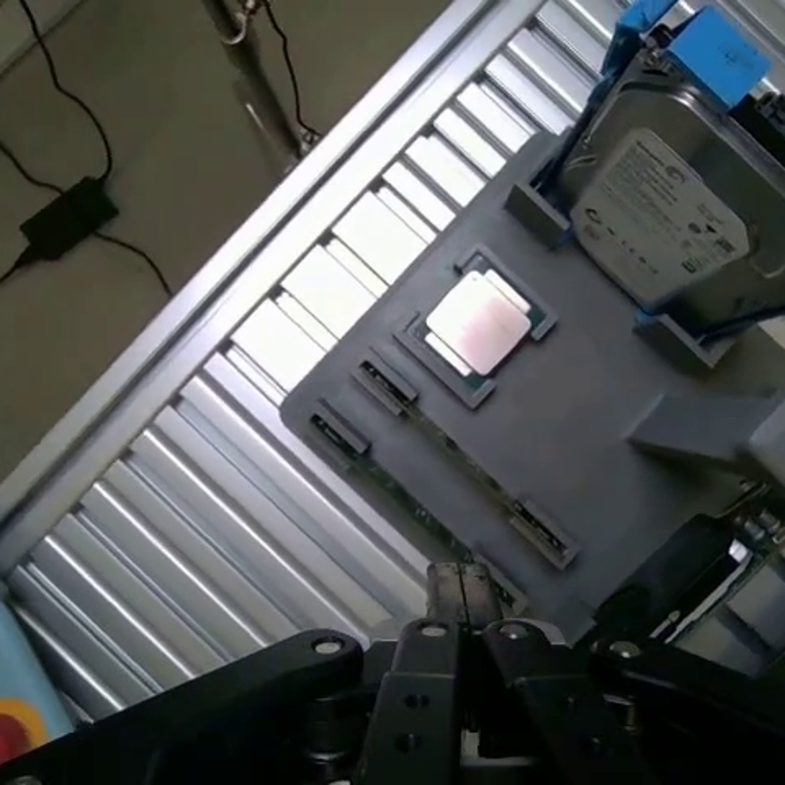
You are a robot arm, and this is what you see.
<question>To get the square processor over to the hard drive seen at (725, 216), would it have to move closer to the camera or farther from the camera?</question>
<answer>Closer.</answer>
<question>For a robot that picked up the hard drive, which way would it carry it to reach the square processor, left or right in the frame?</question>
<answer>Left.</answer>
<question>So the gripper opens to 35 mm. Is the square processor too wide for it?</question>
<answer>Yes.</answer>
